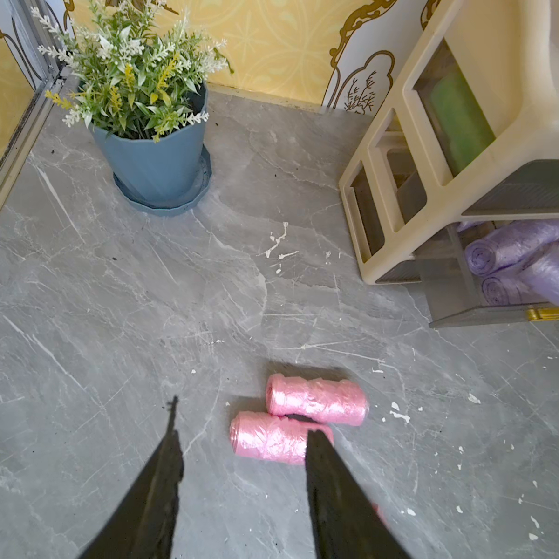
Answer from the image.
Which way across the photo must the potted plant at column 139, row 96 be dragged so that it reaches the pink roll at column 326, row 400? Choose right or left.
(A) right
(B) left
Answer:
A
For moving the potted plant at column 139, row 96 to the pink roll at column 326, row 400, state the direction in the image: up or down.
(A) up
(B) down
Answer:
B
